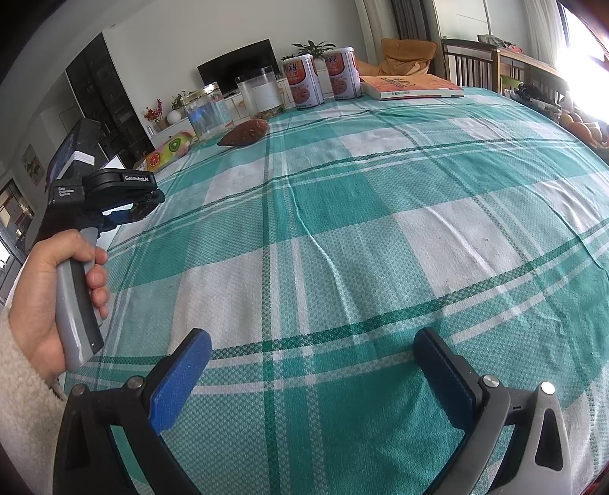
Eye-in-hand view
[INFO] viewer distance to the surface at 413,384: 3.5 in
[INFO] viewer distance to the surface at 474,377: 2.3 in
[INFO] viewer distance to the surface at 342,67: 15.1 in
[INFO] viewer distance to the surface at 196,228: 9.0 in
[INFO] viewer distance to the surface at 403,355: 4.0 in
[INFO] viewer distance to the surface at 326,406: 3.7 in
